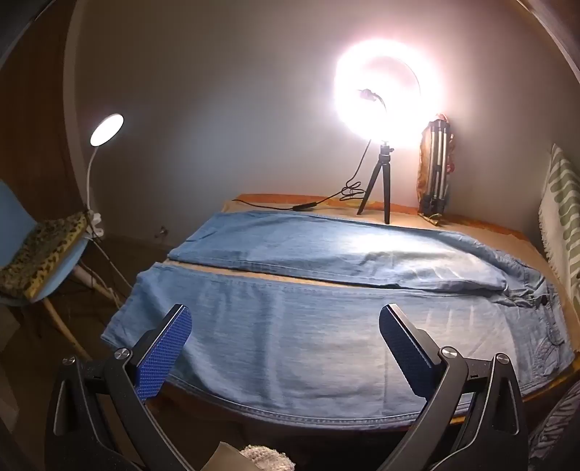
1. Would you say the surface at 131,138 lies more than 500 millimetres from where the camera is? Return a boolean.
True
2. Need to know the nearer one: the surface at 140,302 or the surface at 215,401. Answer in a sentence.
The nearer to the camera, of the surface at 140,302 and the surface at 215,401, is the surface at 215,401.
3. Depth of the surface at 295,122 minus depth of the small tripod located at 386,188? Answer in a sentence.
The camera's distance to the surface at 295,122 is greater than its distance to the small tripod located at 386,188 by 95 millimetres.
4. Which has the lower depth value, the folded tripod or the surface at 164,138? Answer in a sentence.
Looking at the folded tripod and the surface at 164,138, what sits nearer the lens is the folded tripod.
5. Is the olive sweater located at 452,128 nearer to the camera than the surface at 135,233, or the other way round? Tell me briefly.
I can't see the olive sweater here.
